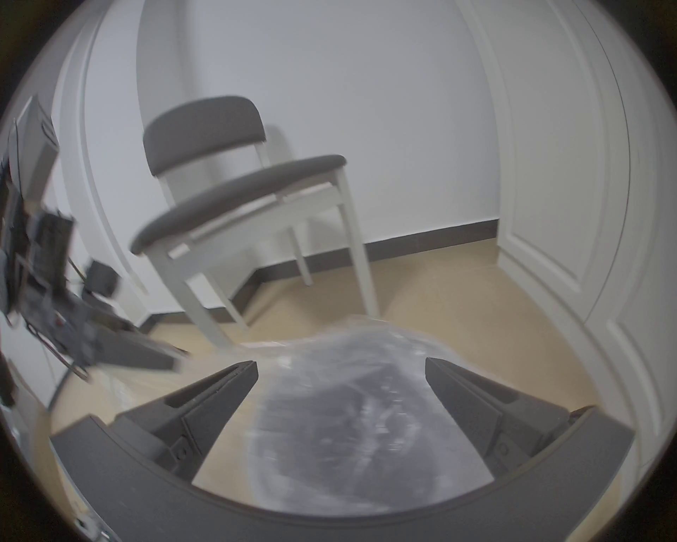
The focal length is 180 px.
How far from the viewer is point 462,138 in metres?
0.52

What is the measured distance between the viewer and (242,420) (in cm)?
34.6

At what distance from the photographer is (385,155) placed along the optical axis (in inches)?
23.52

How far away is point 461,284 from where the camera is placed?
548 mm

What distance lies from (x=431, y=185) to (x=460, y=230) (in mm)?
249

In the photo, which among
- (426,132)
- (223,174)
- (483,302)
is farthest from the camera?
(223,174)

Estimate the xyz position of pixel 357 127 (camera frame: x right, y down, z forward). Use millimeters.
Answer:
(65, -516, 553)

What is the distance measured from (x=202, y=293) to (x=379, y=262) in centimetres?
78.1

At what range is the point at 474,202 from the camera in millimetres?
640

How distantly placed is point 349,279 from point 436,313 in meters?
0.37

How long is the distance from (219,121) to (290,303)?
2.298ft

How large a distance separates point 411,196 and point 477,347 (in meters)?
0.57

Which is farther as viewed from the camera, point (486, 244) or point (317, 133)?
point (486, 244)

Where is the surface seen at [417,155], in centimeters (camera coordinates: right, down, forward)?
(29.4, -43.3, 58.3)

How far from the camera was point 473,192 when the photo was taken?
24.44 inches

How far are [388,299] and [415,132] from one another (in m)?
0.61

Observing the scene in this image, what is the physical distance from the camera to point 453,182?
2.015ft

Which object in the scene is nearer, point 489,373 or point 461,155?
point 489,373

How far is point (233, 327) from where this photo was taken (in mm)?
680

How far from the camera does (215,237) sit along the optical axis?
22.7cm

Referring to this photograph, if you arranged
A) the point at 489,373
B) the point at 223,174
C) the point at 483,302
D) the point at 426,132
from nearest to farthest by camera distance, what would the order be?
the point at 489,373, the point at 483,302, the point at 426,132, the point at 223,174

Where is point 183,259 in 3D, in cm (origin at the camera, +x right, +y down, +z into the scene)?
(-21.3, -1.6, 20.5)

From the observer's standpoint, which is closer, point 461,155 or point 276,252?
point 461,155
